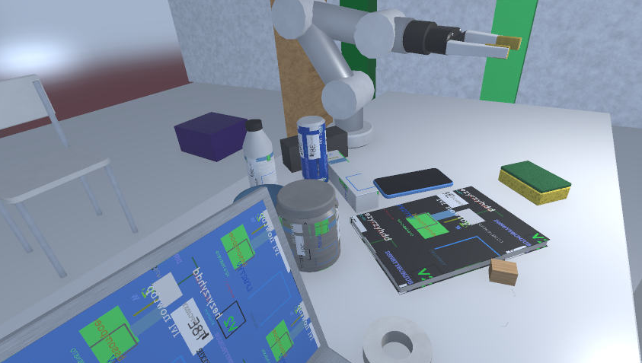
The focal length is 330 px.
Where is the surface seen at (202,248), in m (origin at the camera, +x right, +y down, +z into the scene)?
(-0.091, 0.052, 0.257)

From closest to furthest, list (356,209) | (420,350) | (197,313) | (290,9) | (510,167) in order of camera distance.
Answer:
1. (197,313)
2. (420,350)
3. (356,209)
4. (510,167)
5. (290,9)

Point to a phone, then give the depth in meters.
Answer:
(412, 183), 0.643 meters

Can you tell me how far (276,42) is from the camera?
1711 mm

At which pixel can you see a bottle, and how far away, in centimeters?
(258, 154), 60.0 centimeters

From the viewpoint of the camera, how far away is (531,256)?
18.38 inches

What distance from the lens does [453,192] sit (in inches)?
23.44

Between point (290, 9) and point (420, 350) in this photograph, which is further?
point (290, 9)

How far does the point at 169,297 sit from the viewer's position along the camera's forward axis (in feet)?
0.783

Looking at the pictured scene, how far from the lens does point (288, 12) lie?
734 millimetres

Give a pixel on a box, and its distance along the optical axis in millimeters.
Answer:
[351, 183], 604 millimeters

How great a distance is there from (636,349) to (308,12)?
74.9 centimetres

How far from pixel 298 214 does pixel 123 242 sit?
5.834ft

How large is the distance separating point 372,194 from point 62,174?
5.287ft

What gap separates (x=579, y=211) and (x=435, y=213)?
235mm

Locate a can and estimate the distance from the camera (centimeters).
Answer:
(313, 148), 62.1 centimeters

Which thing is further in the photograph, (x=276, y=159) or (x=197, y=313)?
(x=276, y=159)

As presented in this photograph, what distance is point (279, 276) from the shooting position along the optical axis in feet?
1.019

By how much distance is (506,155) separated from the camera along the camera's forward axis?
73.2 cm

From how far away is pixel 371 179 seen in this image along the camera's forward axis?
683mm

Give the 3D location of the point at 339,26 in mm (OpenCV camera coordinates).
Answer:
(41, -342, 737)
